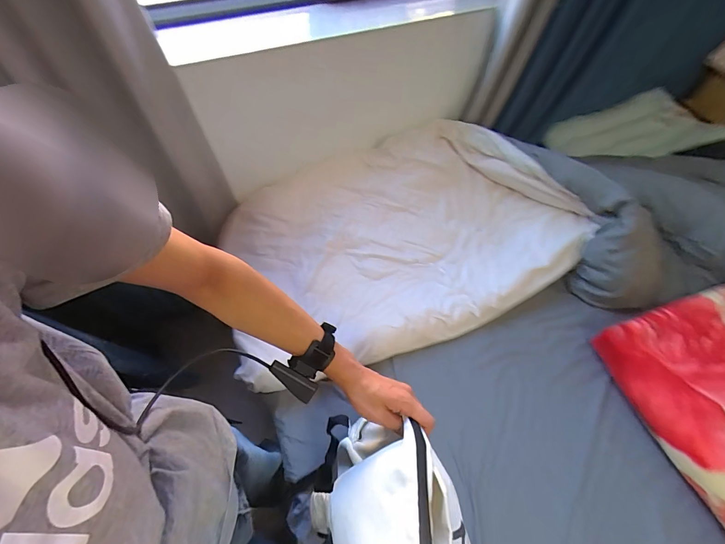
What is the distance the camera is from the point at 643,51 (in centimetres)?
102.3

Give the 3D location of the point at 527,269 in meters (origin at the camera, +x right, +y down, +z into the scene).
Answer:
(0.475, -0.007, 0.977)

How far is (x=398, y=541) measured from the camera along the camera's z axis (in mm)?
343

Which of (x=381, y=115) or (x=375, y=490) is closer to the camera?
(x=375, y=490)

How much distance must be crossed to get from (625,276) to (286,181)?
1013 millimetres

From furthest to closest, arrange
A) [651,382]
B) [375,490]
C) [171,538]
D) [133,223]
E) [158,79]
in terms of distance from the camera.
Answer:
[651,382]
[158,79]
[375,490]
[171,538]
[133,223]

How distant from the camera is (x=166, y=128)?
0.825 meters

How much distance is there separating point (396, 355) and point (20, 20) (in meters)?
1.012

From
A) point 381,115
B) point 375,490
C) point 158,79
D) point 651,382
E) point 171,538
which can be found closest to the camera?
point 171,538

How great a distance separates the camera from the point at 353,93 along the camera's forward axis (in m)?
1.021

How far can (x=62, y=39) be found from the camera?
0.623 m

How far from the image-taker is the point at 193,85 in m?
0.795

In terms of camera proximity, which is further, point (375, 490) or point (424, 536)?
point (375, 490)

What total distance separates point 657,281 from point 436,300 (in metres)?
0.609

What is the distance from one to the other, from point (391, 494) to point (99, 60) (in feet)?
2.986

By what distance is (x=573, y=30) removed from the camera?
2.686ft

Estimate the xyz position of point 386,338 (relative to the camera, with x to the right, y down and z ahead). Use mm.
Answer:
(62, 175, 889)

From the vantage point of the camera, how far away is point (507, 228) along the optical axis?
1.022 m

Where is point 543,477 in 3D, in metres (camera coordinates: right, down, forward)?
(0.429, 0.486, 0.802)

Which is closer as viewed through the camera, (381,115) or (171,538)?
(171,538)

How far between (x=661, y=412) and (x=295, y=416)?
890 mm

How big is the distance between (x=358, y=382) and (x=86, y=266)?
31.7cm

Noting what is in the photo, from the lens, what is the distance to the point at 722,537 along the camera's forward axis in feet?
2.459
